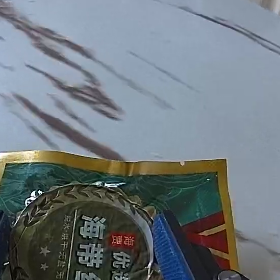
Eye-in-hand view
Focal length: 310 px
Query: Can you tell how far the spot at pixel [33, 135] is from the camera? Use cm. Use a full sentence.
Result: From the viewpoint of this photo, the spot at pixel [33, 135] is 19.7 cm away.
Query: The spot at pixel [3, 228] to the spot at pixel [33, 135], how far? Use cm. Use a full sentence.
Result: The straight-line distance between the spot at pixel [3, 228] and the spot at pixel [33, 135] is 10.4 cm.
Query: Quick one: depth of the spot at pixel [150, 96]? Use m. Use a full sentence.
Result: The spot at pixel [150, 96] is at a depth of 0.231 m.
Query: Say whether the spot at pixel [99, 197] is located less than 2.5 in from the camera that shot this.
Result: No
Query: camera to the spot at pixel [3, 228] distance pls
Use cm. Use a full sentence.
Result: The spot at pixel [3, 228] lies at roughly 10.2 cm from the camera.
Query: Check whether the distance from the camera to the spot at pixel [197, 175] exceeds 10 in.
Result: No
